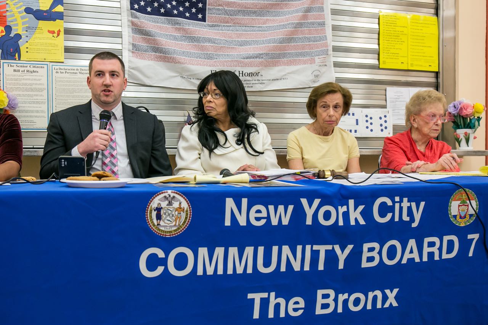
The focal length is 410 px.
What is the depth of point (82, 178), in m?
1.221
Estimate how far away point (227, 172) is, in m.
1.556
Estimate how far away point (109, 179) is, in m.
1.244
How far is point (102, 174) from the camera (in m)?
1.279
